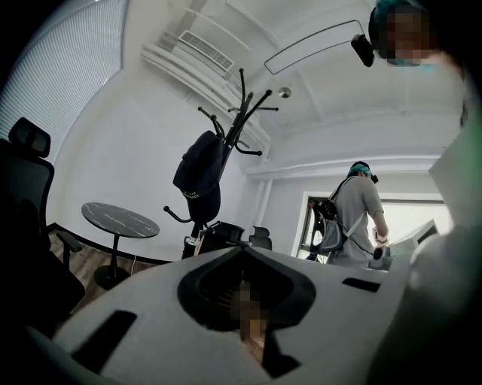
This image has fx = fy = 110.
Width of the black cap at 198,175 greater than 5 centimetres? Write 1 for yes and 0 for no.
1
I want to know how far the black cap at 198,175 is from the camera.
27.9 centimetres
